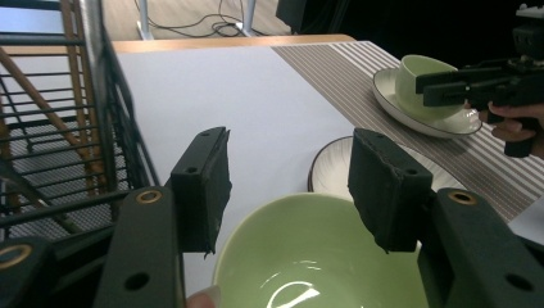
**Distance of the white dark-rimmed plate located at 334,168 from the lens? I need it in mm.**
298 millimetres

**Determine whether the green bowl located at 321,257 or point 32,180 is closer to the camera.**
The green bowl located at 321,257

**More than 380 millimetres between the camera and point 252,259? (yes/no)**
No

**I'm wondering how far the green bowl located at 321,257 is from the white dark-rimmed plate located at 334,168. I need it in mm.**
121 millimetres

